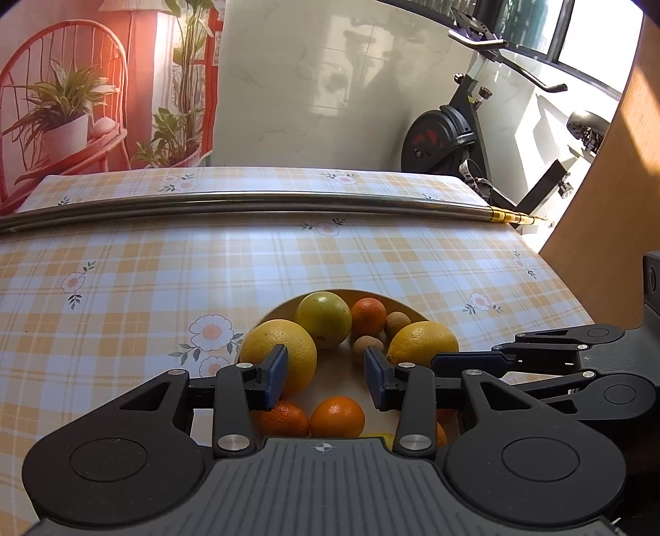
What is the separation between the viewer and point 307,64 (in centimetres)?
114.1

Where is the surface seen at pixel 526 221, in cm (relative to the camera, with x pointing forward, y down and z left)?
(54.8, -12.4, -42.9)

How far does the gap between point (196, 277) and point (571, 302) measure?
56.4cm

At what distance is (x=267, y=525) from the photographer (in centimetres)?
3.7

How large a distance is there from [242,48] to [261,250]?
3.886 ft

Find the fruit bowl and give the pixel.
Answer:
(417, 316)

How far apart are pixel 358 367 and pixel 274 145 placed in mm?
1380

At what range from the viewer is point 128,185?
39.7 cm

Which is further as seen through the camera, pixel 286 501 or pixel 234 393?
pixel 234 393

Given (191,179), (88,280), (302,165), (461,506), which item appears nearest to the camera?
(461,506)

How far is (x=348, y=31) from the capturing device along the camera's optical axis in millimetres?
1057

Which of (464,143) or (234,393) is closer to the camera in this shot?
(234,393)

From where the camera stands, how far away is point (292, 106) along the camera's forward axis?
1279 millimetres

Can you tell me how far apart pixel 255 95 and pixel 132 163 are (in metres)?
0.699

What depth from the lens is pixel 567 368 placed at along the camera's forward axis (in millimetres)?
145

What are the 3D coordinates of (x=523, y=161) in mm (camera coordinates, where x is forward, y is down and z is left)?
(1073, -517, -866)

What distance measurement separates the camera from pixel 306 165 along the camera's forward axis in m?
1.527

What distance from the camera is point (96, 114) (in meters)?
0.519
